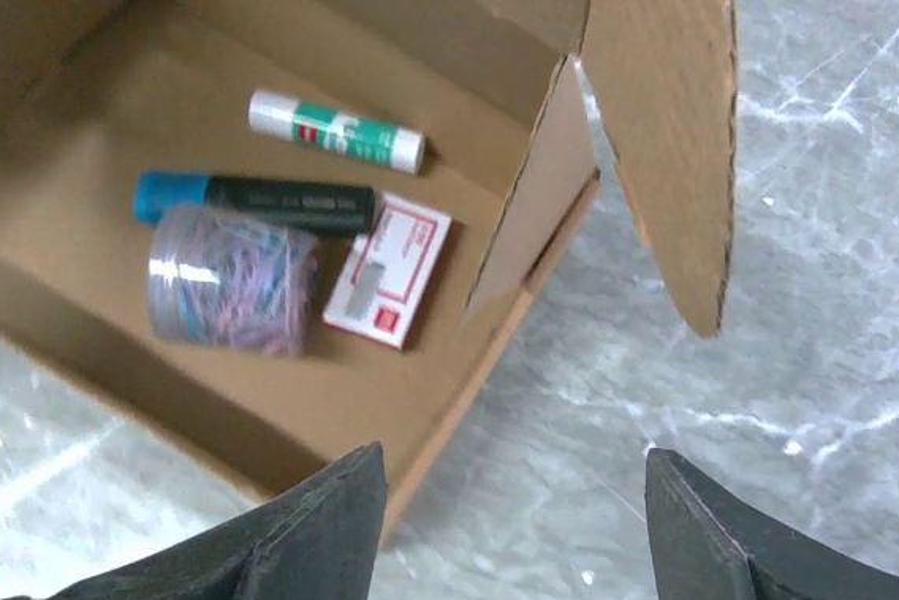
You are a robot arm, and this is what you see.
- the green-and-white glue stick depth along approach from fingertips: 21.2 cm.
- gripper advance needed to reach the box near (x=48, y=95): 22.9 cm.
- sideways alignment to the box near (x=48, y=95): Left: 23.2 cm.
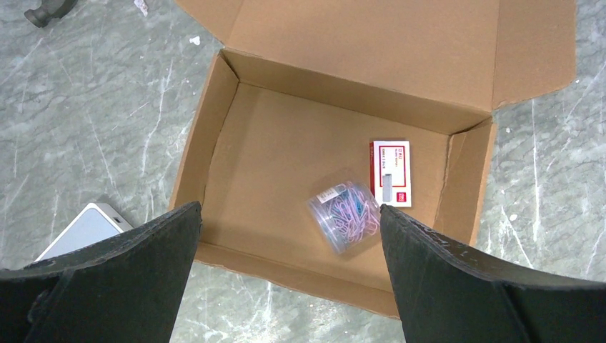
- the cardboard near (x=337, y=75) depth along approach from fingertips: 16.7 cm.
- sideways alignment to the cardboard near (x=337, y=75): Right: 3.7 cm.
